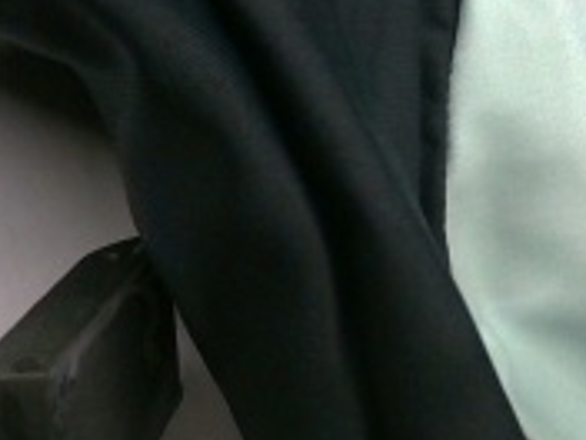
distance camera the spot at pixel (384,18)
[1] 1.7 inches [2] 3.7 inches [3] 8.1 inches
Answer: [2]
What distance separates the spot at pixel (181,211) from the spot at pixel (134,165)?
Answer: 0.2 inches
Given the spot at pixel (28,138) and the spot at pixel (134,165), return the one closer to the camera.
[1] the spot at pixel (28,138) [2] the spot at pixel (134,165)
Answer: [2]
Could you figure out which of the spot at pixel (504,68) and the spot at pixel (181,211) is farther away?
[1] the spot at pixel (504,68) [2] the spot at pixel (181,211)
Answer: [1]
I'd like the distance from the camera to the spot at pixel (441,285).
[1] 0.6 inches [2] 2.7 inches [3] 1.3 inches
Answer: [2]
